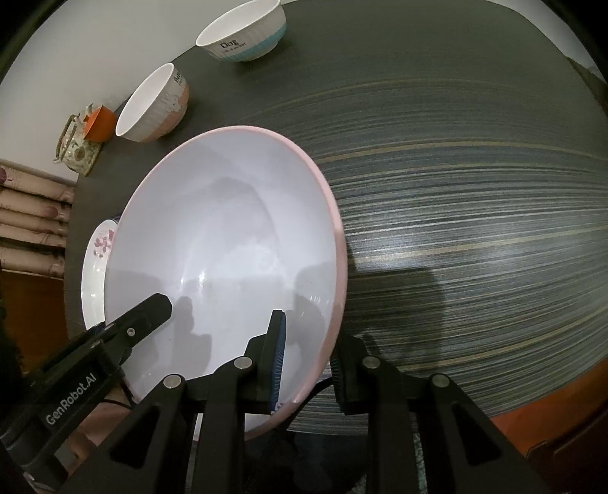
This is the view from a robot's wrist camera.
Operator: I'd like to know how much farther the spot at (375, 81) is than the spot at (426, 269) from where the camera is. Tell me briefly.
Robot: About 2.4 centimeters further away.
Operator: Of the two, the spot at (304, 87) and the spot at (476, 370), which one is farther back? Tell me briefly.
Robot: The farther one is the spot at (304, 87).
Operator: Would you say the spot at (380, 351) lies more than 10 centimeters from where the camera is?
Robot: Yep.
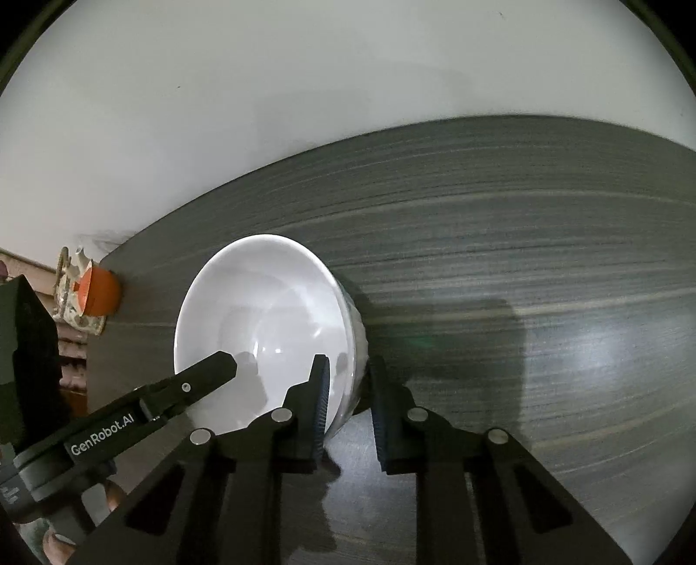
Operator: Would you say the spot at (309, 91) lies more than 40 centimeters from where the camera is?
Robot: Nope.
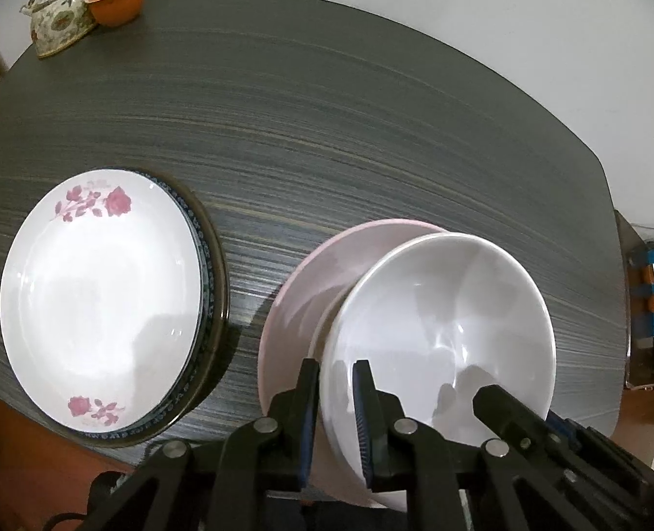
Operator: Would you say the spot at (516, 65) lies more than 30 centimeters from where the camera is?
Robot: Yep.
